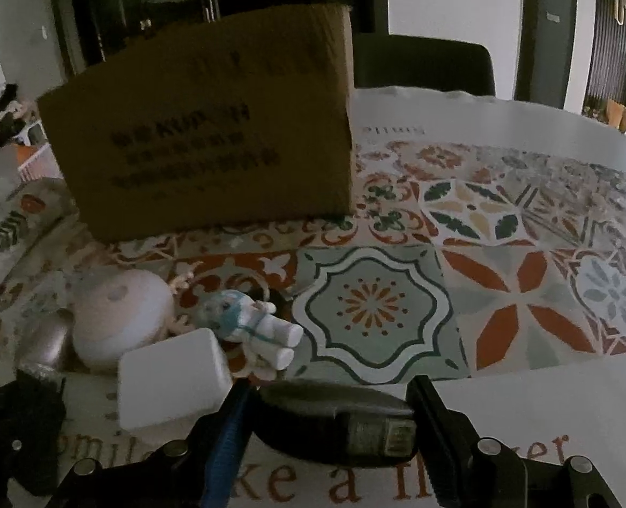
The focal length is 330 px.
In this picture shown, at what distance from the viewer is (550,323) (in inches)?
6.00

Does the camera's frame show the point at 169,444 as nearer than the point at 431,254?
Yes

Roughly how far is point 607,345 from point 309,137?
224 millimetres

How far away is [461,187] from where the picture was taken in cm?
26.8

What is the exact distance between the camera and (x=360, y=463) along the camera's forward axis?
79 mm

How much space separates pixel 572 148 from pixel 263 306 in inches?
19.28

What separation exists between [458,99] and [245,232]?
49.0cm

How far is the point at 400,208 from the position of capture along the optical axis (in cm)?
24.7

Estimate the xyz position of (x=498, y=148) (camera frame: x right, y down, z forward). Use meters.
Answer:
(0.219, -0.135, 0.339)

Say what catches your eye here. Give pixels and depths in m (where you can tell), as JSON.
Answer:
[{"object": "silver egg-shaped case", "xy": [44, 342]}, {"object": "table", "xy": [567, 439], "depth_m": 0.102}, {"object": "white charger", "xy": [173, 385], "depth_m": 0.126}]

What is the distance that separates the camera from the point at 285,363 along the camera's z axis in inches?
5.85

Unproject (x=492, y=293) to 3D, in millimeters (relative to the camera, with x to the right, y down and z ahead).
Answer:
(107, 21, 175)

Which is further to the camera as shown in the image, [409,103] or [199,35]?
[409,103]

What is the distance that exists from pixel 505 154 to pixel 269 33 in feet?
0.973

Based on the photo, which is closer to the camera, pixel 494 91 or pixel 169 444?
pixel 169 444

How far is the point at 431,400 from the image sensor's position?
8.9 centimetres

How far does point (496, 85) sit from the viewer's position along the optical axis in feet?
3.984

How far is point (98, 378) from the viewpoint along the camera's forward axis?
0.509ft
